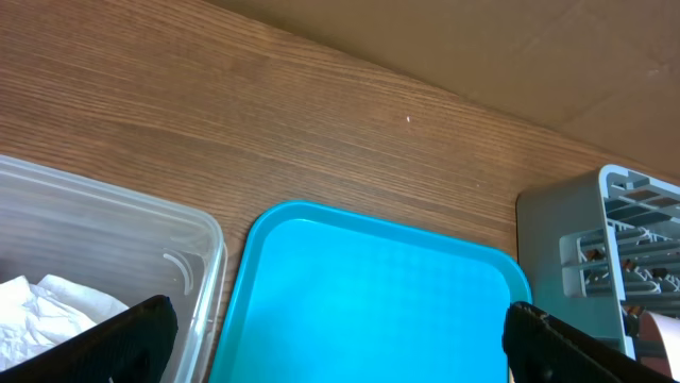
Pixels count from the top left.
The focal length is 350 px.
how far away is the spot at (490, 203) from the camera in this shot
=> 41.6 cm
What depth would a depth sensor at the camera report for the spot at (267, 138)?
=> 35.5 cm
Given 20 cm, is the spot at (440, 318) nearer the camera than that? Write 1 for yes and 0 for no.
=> 0
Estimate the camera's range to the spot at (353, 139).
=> 38.6 cm
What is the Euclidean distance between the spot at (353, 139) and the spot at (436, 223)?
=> 13.1 cm
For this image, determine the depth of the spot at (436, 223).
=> 38.3 cm
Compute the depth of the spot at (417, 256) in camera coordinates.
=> 35.9 cm
